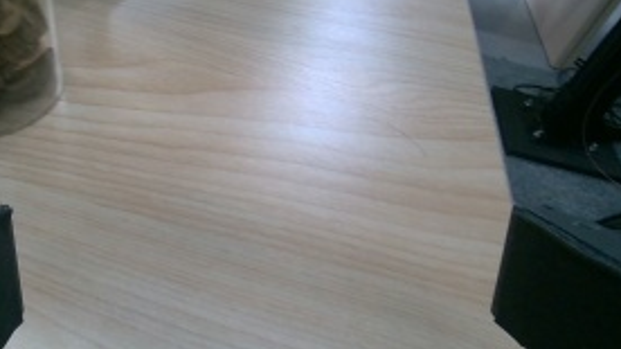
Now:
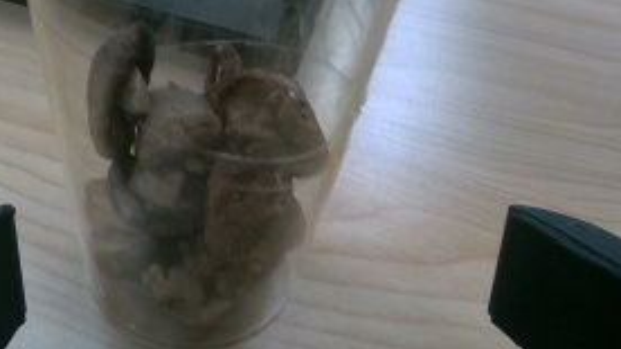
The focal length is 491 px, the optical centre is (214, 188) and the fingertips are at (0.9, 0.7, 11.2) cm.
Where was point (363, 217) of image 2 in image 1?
[130, 65]
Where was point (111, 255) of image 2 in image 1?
out of view
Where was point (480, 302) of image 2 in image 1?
[205, 115]
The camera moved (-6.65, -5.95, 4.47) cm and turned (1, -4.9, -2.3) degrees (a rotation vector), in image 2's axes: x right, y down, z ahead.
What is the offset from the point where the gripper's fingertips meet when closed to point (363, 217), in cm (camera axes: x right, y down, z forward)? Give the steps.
Same point in image 1: (130, 65)
Lens distortion: small
Without the rotation = (130, 65) rotated by (-1, 4.9, 2.3) degrees = (178, 73)
Shift in x = 178 - 363 = -185 px
Pixels from centre = 178 - 214 = -36 px
Depth = (focal length * move right - pixels from centre * move ahead) / shift = (491 * (-6.65) - (-36) * 4.47) / (-185) = (-3265.15 - (-160.92)) / (-185) = -3104.23 / (-185) = 16.8 cm
Right of the camera = (x - centre x) * depth / focal length = (363 - 214) * 16.8 / 491 = 5.1 cm
Down from the camera = (y - centre y) * depth / focal length = (217 - 188) * 16.8 / 491 = 1.0 cm
Offset = (right, down, depth) - fingertips = (5.1, 1.0, 16.8) - (0.9, 0.7, 11.2) = (4.2, 0.3, 5.6) cm
Would the fingertips close on that exact spot? no
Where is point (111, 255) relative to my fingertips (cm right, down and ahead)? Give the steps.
Same point in image 1: out of view, so can't triangulate
Estimated depth ~ 12.0 cm
Right of the camera = (x - centre x) * depth / focal length = (111 - 214) * 12.0 / 491 = -2.5 cm
Down from the camera = (y - centre y) * depth / focal length = (255 - 188) * 12.0 / 491 = 1.6 cm
Offset = (right, down, depth) - fingertips = (-2.5, 1.6, 12.0) - (0.9, 0.7, 11.2) = (-3.4, 0.9, 0.8) cm
Would the fingertips close on that exact spot? maybe
